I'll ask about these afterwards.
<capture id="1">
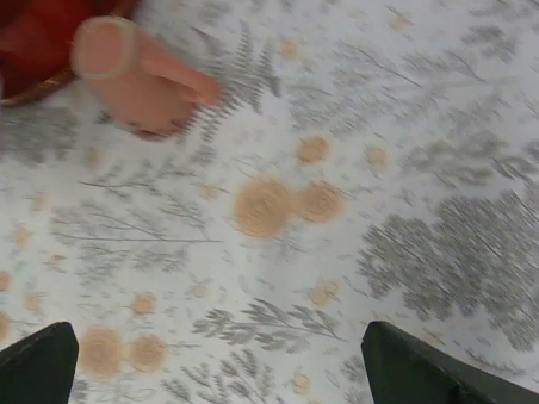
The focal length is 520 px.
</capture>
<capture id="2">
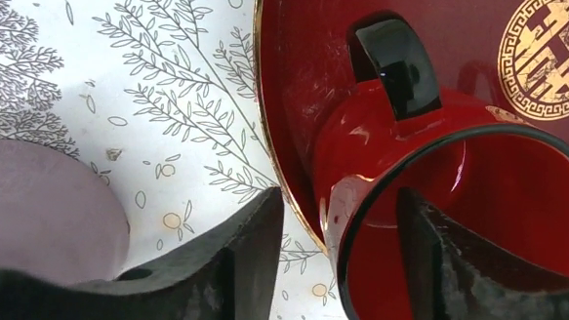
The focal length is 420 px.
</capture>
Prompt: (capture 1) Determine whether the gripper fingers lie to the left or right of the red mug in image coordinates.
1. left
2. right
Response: 2

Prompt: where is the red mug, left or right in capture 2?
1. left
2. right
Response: 2

